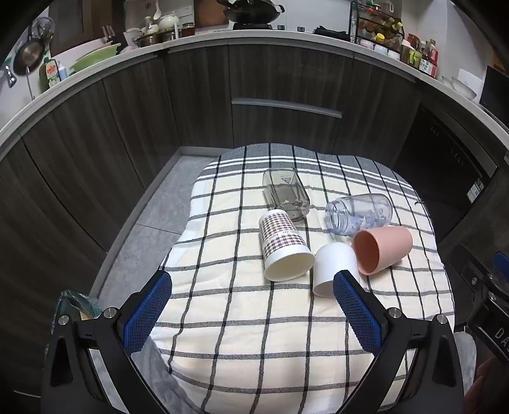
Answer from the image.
Q: how long is the thing, the white paper cup seen at (289, 258)
Tell me briefly.
A: Maybe 0.104 metres.
Q: How far does the pink cup seen at (379, 247) lie from the point of view of this shot? Tell me briefly.
A: Close to 0.234 metres.
Q: I'm curious how wide the white paper cup seen at (289, 258) is. Answer in a sentence.
A: That'd be about 0.058 metres.
